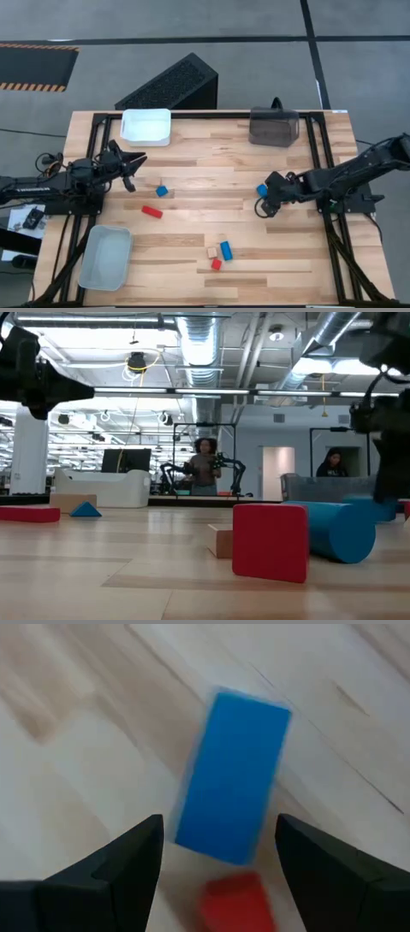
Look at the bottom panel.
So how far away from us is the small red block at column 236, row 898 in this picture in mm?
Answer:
105
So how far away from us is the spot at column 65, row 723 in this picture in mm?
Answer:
147
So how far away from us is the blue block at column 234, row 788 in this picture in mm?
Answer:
104
